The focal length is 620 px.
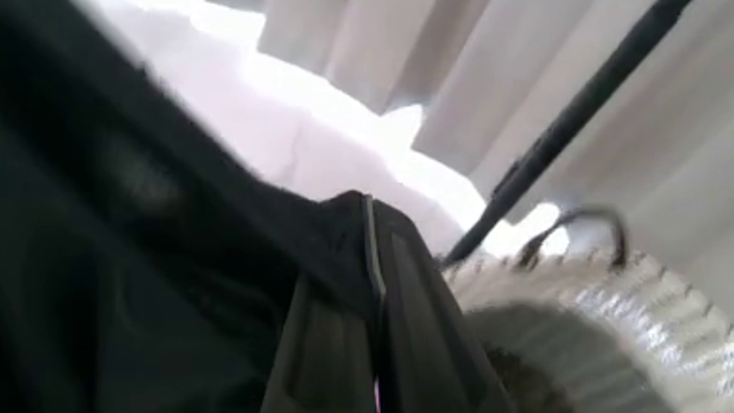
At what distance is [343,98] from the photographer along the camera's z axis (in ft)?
4.59

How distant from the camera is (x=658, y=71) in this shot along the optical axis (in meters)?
0.98

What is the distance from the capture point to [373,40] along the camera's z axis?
125.3 cm

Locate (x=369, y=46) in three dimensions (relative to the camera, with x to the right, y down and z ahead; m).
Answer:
(0.002, -0.325, 1.272)

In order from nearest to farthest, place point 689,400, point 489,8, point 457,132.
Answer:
point 689,400, point 489,8, point 457,132

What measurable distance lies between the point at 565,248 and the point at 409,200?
58.4cm

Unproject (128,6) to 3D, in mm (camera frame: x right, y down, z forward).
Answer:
(-543, -454, 1360)

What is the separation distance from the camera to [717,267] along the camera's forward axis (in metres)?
1.22

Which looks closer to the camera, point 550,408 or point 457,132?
point 550,408

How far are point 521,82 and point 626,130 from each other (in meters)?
0.19

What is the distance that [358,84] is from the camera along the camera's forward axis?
4.481 feet

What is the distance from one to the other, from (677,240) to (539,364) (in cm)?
40.8

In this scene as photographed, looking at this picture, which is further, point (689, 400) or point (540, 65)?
point (540, 65)

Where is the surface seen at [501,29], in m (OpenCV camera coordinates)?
(0.222, -0.297, 1.069)

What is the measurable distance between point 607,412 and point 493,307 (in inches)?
10.69

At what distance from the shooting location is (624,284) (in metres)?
0.81

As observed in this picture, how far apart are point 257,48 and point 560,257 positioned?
0.92 metres

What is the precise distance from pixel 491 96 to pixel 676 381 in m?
0.58

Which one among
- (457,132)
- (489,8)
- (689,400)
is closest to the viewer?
(689,400)

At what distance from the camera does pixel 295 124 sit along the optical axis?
1.32 meters

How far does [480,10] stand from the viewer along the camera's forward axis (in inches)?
42.24

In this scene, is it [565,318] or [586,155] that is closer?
[565,318]

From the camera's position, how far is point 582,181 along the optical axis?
1.18 m
